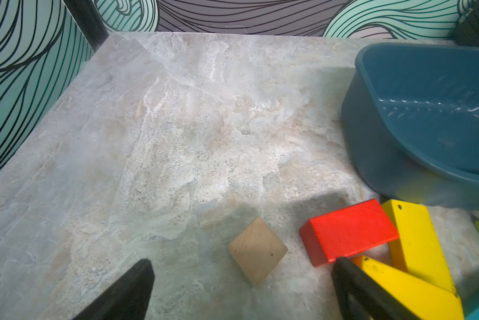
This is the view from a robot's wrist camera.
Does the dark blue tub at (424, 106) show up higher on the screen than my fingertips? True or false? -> True.
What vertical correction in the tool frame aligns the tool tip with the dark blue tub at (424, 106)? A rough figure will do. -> Approximately 4 centimeters up.
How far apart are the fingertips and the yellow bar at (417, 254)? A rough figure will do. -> Looks like 13 centimeters.
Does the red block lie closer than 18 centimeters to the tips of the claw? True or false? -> True
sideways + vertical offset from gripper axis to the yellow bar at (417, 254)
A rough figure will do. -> Go 13 centimeters right and 3 centimeters down.
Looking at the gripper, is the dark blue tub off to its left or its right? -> Right, judging by the image.
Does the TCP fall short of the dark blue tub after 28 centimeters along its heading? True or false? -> False
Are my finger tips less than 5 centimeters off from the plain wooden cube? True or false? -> True
